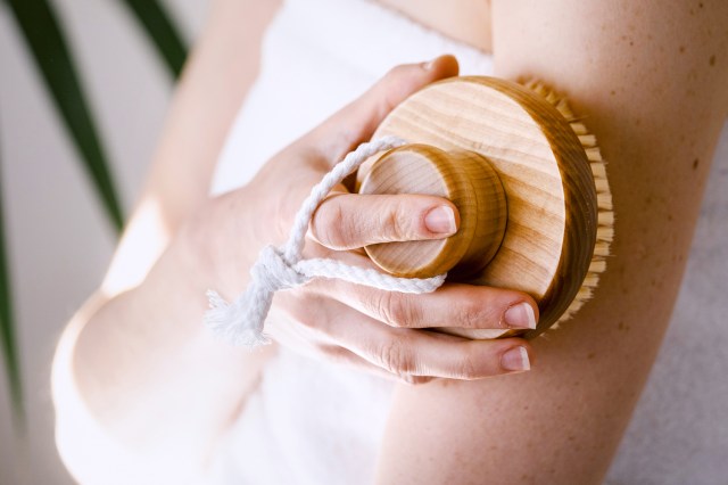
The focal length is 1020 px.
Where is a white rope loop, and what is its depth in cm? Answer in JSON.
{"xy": [298, 269], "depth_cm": 33.6}
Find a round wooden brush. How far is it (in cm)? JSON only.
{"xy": [501, 192], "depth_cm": 32.5}
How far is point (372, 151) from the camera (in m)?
0.342
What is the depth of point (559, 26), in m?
0.345
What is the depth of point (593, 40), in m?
0.339
